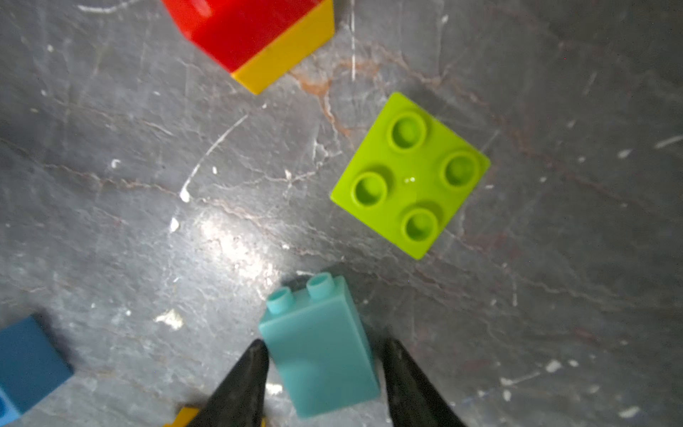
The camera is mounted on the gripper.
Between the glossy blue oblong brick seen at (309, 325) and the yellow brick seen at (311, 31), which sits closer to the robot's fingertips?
The glossy blue oblong brick.

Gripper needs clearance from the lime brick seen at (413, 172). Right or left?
Left.

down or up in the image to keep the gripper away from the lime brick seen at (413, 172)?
Down.

